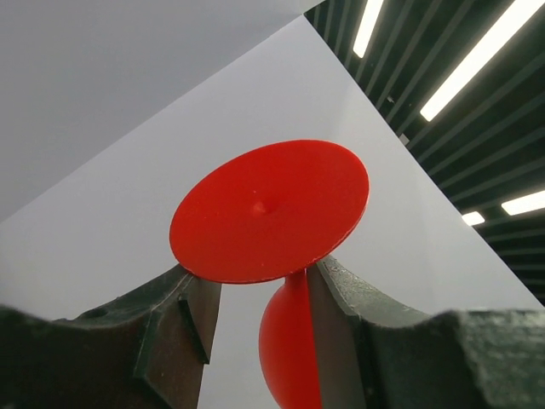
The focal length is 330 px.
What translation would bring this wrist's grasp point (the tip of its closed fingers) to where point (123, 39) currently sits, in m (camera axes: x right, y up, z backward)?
(-0.254, 0.302, -0.411)

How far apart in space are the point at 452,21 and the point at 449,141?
36.49 inches

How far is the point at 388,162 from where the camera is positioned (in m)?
0.78

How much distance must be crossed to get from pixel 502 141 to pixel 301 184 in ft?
7.80

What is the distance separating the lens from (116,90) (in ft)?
2.11

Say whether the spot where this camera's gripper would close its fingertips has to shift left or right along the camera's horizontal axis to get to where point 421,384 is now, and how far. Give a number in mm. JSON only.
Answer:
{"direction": "right", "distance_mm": 22}

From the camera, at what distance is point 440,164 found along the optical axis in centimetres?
270.2

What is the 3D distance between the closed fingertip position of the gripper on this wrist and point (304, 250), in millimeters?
59

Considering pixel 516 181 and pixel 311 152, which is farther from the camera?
pixel 516 181

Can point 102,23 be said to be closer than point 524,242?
Yes

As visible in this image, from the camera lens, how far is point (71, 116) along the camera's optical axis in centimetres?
62.6

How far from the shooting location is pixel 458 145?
237.2 cm

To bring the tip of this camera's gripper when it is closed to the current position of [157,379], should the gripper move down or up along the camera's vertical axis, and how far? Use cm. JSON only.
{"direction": "down", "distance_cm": 2.0}

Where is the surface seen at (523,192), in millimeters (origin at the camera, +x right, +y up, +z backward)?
(1612, 97, -2149)

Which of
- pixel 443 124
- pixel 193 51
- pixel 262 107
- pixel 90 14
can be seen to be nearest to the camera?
pixel 90 14

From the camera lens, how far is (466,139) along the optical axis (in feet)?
7.44

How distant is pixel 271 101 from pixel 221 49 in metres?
0.15

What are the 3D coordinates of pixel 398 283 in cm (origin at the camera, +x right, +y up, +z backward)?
(27.1, -16.7, -73.7)

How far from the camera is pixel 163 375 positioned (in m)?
0.07

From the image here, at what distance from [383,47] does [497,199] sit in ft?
4.49

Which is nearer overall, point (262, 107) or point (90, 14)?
point (90, 14)

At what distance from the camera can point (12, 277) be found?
0.73 meters

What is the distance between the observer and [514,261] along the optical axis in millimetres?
2697

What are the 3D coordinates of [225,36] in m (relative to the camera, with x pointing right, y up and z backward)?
(-0.108, 0.364, -0.702)

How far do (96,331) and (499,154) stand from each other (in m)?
2.53

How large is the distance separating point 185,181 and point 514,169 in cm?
217.1

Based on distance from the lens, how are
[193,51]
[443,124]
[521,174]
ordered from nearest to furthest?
[193,51] < [521,174] < [443,124]
